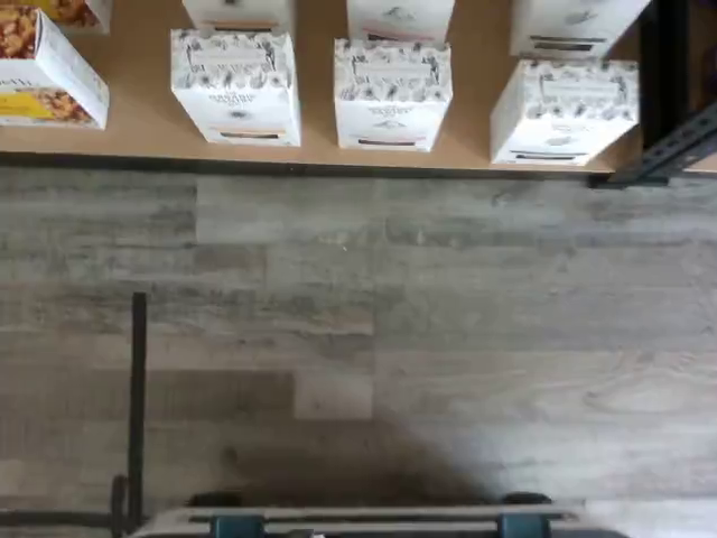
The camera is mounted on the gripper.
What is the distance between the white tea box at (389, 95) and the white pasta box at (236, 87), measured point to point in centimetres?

about 16cm

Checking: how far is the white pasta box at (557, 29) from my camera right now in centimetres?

about 81cm

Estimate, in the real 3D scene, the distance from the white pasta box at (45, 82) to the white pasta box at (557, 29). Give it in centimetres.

about 58cm

